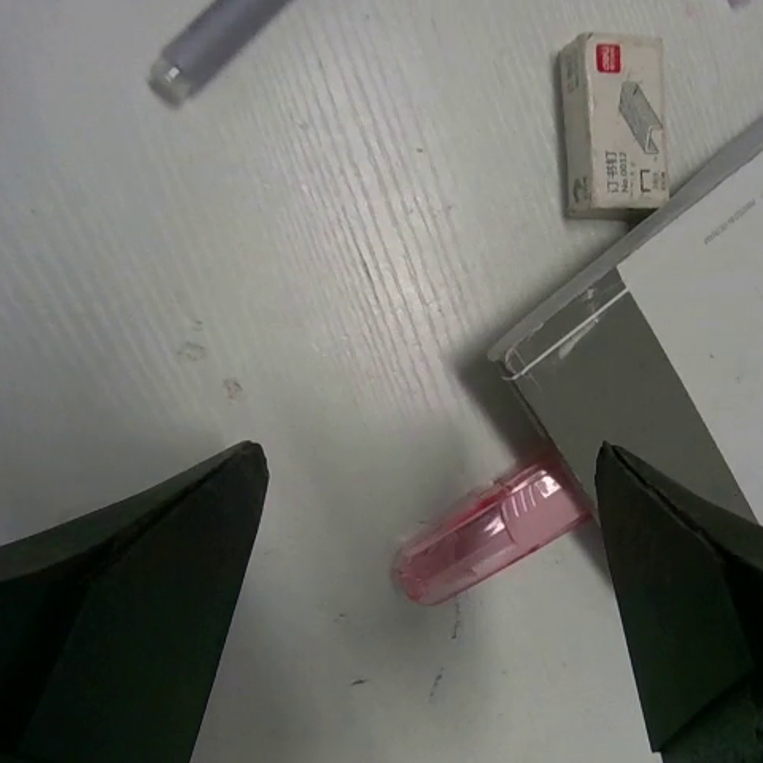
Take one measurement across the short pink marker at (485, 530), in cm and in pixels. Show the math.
Actual size ≈ 2.5 cm
Endpoints: (466, 497), (505, 566)
Size in pixels = √((505 − 466)² + (566 − 497)²) = 79 px
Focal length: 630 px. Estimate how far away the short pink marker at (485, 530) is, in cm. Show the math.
Depth = focal length × actual size / size in pixels = 630 × 2.5 / 79 = 19.9 cm
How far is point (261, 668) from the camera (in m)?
0.187
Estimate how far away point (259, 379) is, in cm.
18.1
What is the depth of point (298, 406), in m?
0.185
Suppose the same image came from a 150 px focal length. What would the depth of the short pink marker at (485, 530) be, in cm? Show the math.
Depth = focal length × actual size / size in pixels = 150 × 2.5 / 79 = 4.7 cm
